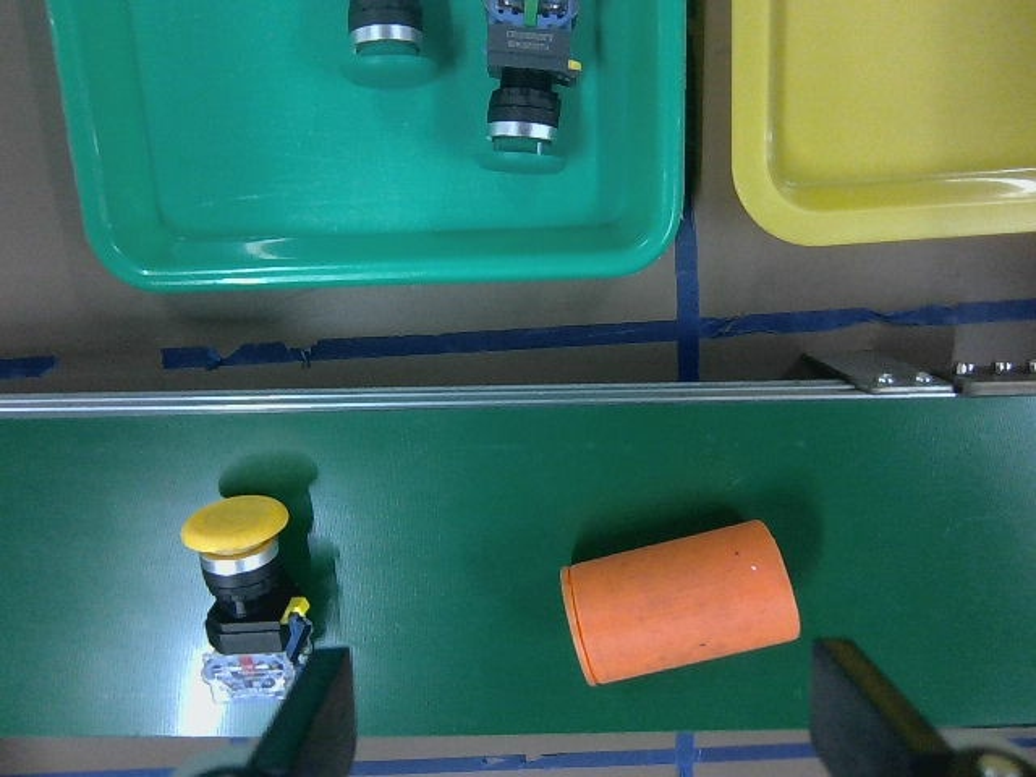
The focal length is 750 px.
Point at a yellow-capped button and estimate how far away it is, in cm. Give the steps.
Pixel: (229, 526)
Opposite edges: (183, 525), (285, 525)
Size in the image = 285 - 183 = 102 px
Actual size ~ 3.7 cm
Depth = focal length * actual size / size in the image = 750 * 3.7 / 102 = 27.2 cm
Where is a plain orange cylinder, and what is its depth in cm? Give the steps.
Pixel: (667, 606)
Opposite edges: (571, 629), (787, 577)
Size in the image = sqrt((787 - 571)**2 + (629 - 577)**2) = 222 px
Actual size ~ 8.1 cm
Depth = focal length * actual size / size in the image = 750 * 8.1 / 222 = 27.4 cm
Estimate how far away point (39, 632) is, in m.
0.314
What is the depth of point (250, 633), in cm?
29.1
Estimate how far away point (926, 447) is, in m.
0.292
